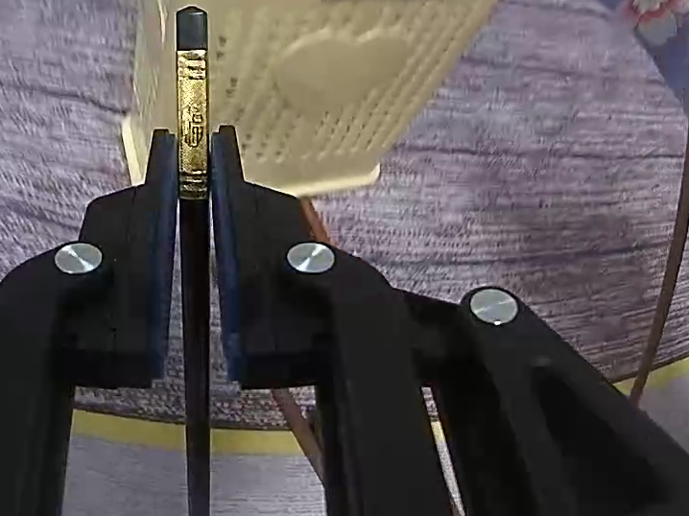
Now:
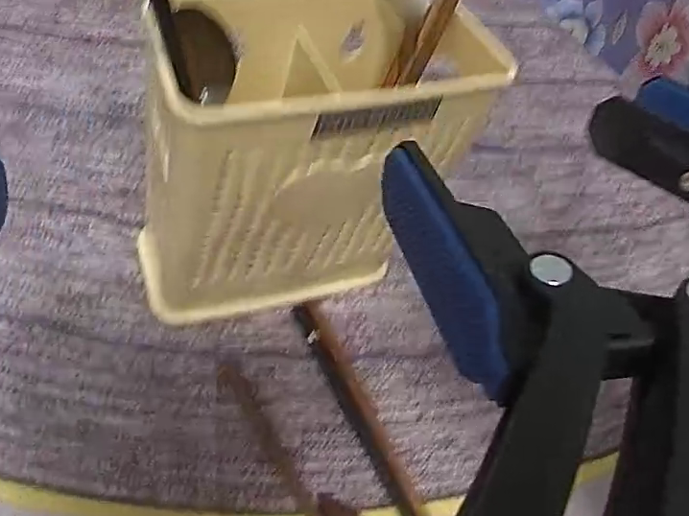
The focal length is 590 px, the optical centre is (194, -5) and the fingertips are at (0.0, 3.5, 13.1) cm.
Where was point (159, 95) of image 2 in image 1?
out of view
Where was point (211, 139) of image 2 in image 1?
out of view
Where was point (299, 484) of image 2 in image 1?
[288, 399]
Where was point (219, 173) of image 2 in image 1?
[223, 26]
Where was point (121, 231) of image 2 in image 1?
[105, 117]
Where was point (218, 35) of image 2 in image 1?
out of view
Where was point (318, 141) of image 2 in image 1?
[327, 3]
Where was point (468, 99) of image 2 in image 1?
out of view
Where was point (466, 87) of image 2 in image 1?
out of view
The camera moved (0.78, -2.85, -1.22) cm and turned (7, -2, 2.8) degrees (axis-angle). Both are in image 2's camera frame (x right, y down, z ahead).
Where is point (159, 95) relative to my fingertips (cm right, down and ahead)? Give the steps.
Same point in image 1: out of view, so can't triangulate
Depth ≈ 20.4 cm
Right of the camera = (x - centre x) * depth / focal length = (159 - 194) * 20.4 / 590 = -1.2 cm
Down from the camera = (y - centre y) * depth / focal length = (95 - (-5)) * 20.4 / 590 = 3.5 cm
From the fingertips = (right, down, depth) - fingertips = (-1.2, 3.5, 20.4) - (0.0, 3.5, 13.1) = (-1.2, 0.0, 7.3) cm
Between the fingers? no
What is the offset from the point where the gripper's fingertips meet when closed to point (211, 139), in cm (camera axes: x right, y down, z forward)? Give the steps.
Same point in image 1: out of view, so can't triangulate
Depth ≈ 18.5 cm
Right of the camera = (x - centre x) * depth / focal length = (211 - 194) * 18.5 / 590 = 0.5 cm
Down from the camera = (y - centre y) * depth / focal length = (139 - (-5)) * 18.5 / 590 = 4.5 cm
From the fingertips = (right, down, depth) - fingertips = (0.5, 4.5, 18.5) - (0.0, 3.5, 13.1) = (0.5, 1.0, 5.4) cm
Between the fingers? no
